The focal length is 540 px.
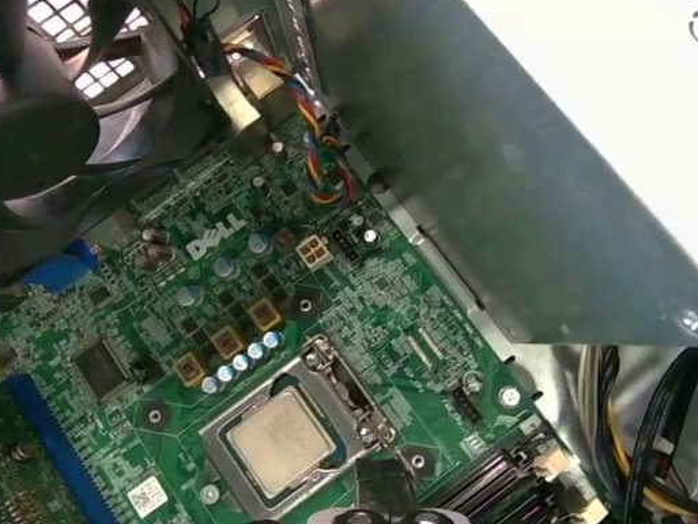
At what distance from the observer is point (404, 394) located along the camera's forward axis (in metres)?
0.215

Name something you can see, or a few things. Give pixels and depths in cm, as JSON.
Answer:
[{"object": "grey power supply", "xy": [569, 170], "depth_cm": 9.1}, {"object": "black fan", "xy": [11, 129], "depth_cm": 12.3}, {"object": "cpu", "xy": [280, 445], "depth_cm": 20.9}]

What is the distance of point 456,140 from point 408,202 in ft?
0.303

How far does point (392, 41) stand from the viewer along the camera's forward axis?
0.123 meters

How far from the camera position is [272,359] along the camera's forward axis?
0.716 feet

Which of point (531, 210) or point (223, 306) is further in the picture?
point (223, 306)

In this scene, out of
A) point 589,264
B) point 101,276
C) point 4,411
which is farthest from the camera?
point 101,276

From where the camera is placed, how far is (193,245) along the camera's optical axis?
22.9cm

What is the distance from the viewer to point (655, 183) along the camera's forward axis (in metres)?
0.078

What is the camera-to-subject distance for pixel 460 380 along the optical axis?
21.4 cm

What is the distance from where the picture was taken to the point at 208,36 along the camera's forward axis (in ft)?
0.455

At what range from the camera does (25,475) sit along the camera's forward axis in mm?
190

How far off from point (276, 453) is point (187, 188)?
0.117 m

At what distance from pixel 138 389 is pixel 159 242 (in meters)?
0.061

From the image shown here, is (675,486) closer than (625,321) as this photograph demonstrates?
No

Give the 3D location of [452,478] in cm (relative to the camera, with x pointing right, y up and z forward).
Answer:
(4.0, -8.3, 20.7)

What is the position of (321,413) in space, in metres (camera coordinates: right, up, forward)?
(-0.011, -0.059, 0.211)

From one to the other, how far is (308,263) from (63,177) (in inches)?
3.67
